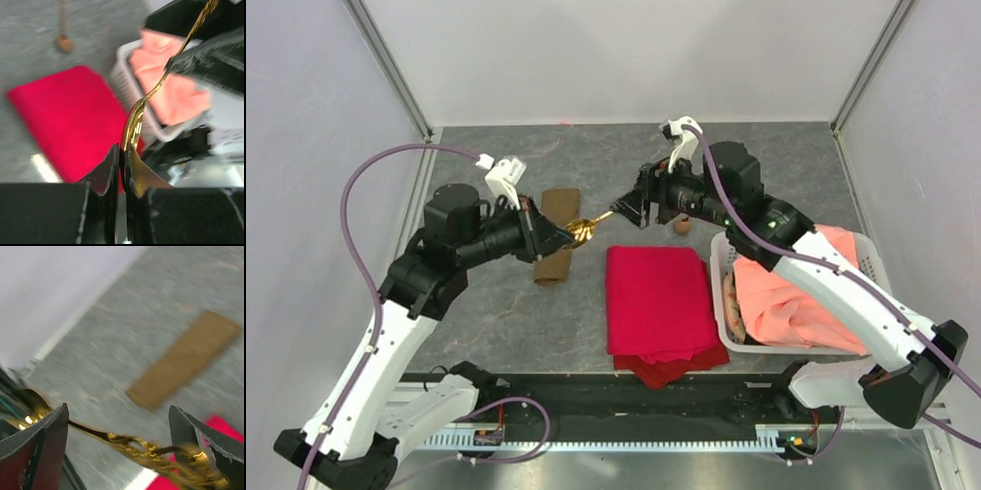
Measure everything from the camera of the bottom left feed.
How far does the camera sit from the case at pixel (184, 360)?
~49.7 centimeters.

